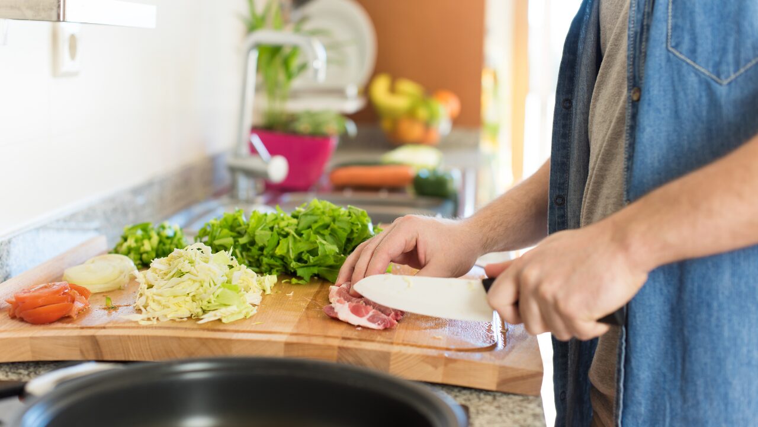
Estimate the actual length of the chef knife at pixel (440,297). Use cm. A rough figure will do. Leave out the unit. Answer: 28
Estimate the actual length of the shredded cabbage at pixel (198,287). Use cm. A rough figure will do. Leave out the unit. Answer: 15
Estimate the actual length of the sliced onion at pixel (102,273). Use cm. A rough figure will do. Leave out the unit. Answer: 8
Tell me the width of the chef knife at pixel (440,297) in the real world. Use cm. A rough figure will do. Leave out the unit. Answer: 4
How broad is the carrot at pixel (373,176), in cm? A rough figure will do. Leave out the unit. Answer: 4
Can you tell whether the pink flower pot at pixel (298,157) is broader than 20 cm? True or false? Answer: false
